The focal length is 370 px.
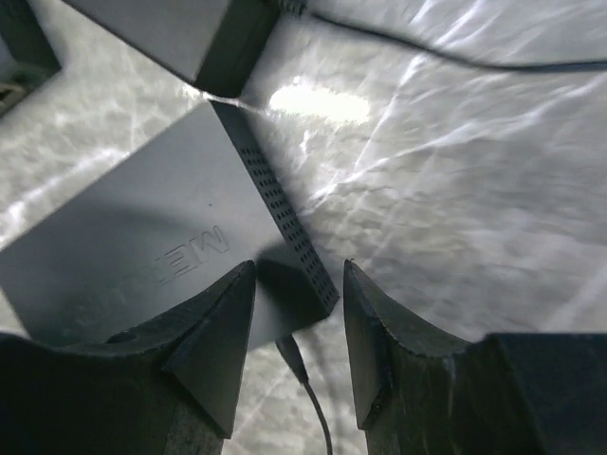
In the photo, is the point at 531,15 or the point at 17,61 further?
the point at 17,61

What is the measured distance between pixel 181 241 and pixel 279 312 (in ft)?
0.17

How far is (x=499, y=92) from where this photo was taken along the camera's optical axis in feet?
0.46

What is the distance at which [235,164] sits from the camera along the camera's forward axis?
0.481 ft

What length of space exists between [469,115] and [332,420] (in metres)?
0.15

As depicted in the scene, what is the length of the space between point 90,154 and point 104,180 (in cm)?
4.2

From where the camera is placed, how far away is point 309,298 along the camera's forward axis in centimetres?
14.9

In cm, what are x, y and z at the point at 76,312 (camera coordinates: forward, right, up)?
(18.4, -11.7, -4.3)

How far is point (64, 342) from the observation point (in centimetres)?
19.1

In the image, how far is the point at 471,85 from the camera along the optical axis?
14.2 cm

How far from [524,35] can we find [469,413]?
145mm

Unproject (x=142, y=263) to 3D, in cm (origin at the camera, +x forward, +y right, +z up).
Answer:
(16.8, -7.6, -1.7)

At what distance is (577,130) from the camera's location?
0.14m

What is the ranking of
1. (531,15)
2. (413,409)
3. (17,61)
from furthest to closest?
(17,61) > (531,15) > (413,409)

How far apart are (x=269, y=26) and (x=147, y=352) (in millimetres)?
139

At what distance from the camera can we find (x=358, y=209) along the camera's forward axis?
0.533 feet

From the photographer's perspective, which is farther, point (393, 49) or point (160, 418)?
point (393, 49)

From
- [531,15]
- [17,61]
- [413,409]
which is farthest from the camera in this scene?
[17,61]

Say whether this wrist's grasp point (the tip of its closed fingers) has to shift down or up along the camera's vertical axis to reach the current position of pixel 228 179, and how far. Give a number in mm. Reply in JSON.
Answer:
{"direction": "up", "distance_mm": 37}

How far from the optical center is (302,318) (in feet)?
0.50

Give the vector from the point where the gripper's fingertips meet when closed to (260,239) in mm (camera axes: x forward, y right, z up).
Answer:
(1, -15, 13)

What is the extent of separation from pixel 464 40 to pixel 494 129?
35mm

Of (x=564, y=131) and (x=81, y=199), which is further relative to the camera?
(x=81, y=199)

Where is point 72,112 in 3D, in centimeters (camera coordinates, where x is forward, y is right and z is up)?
(19.2, -12.4, 5.9)

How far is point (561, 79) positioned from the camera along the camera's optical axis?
0.13 metres

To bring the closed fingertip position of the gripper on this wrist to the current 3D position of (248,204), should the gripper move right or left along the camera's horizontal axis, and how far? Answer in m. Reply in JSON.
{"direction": "left", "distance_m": 0.019}

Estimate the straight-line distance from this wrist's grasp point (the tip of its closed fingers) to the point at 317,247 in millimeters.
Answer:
25
